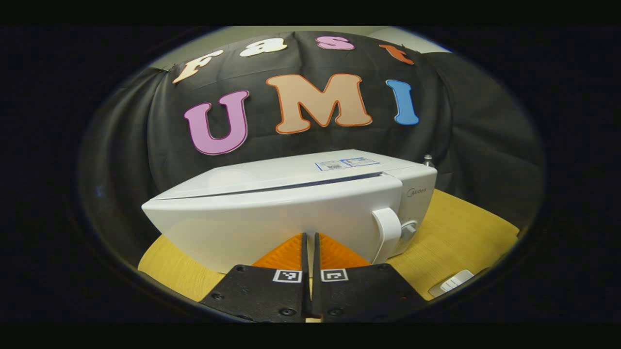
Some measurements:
**Does pixel (x=320, y=288) appear closer to the camera than pixel (x=385, y=178) in this picture?**
Yes.

**Estimate how far from the lens pixel (x=238, y=87) is. Answer in cm. A rough figure will do.**
~42 centimeters.

**Quick one: depth of pixel (x=252, y=105), in cm? A rough figure will do.**
~46 centimeters.

**Find the depth of pixel (x=346, y=90). Answer in cm. A rough figure will do.**
~48 centimeters.

**How far is pixel (x=238, y=87) away from pixel (x=320, y=288), in cm? A rough figure will do.**
~63 centimeters.

**For the log: distance between pixel (x=346, y=90) and pixel (x=252, y=105), in cm? A rough figure will do.**
~35 centimeters.

